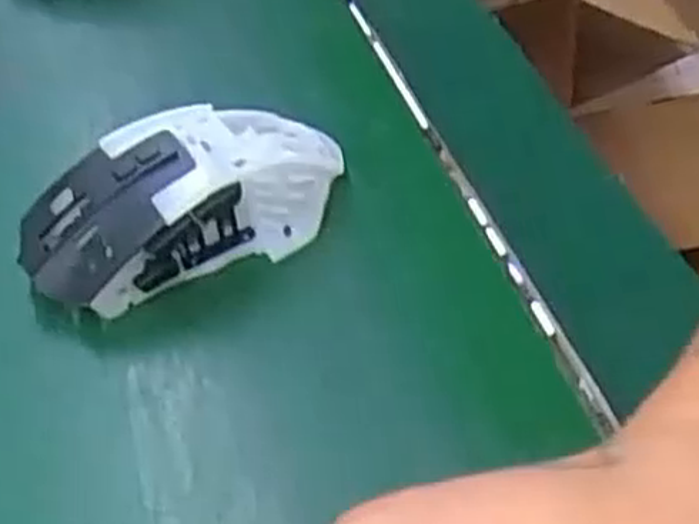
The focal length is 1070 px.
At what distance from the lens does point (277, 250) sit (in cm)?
36.2

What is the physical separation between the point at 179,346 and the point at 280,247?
4.8cm

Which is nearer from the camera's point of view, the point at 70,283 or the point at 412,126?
the point at 70,283

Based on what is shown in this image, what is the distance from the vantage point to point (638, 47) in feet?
3.838

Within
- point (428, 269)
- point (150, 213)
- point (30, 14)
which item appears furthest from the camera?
point (30, 14)

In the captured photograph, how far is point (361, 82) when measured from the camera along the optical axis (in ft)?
1.394

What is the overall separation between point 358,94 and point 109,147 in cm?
10.5

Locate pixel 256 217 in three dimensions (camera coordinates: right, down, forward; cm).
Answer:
(-3.1, -1.5, 35.6)

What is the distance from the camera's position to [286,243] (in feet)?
1.187

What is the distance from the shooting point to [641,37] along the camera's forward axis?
3.752 ft

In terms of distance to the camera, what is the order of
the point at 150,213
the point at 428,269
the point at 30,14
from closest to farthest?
the point at 150,213 < the point at 428,269 < the point at 30,14

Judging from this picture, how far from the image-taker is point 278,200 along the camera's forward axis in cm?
35.7

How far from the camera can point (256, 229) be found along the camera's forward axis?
0.359 metres

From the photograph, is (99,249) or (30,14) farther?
(30,14)

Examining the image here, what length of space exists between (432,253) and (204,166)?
0.281 feet

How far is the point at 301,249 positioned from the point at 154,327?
5.6cm

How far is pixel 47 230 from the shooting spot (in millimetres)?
352

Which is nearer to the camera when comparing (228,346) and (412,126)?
(228,346)

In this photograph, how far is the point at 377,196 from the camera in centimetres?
38.3

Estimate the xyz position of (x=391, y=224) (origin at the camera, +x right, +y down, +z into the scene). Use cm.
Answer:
(1.5, -1.3, 37.8)

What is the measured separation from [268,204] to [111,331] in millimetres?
66

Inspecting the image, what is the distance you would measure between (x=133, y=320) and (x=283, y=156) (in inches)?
2.92

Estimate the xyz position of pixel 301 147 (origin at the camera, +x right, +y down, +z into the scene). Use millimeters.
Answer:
(-17, -40, 371)
